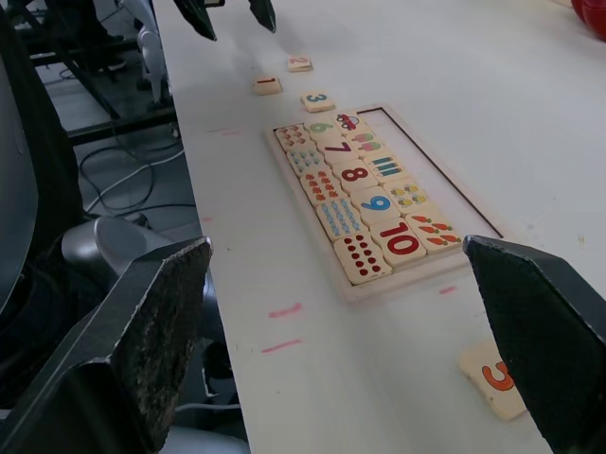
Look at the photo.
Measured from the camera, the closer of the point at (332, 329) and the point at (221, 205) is the point at (332, 329).
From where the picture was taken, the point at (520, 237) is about 24.6 cm away.
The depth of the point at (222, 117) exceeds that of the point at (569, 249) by 12.7 cm.
